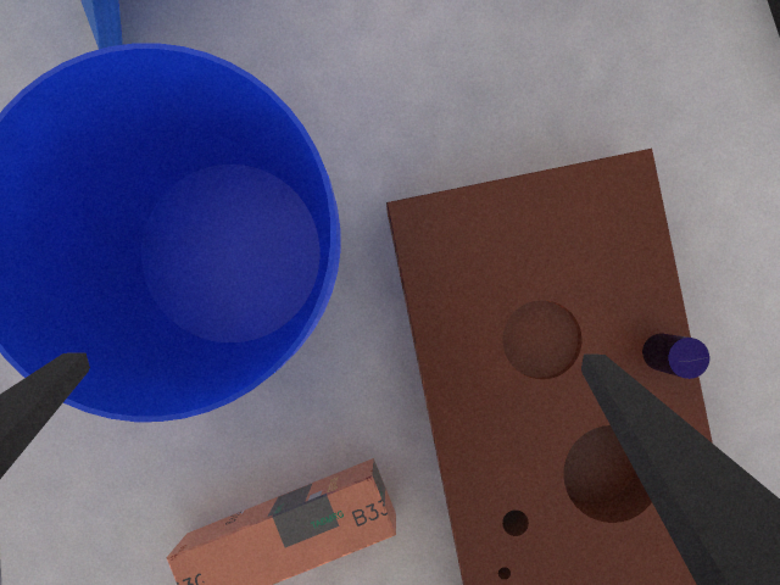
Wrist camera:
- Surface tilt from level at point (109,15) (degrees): 90
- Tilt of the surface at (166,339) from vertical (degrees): 16
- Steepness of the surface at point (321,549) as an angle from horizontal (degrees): 0
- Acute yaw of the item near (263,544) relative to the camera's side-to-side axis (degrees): 22
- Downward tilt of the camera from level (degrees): 90
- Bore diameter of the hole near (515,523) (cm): 1
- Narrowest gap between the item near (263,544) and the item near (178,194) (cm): 6
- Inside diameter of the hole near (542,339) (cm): 3
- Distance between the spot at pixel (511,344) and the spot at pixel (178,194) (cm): 16
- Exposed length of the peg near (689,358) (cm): 2
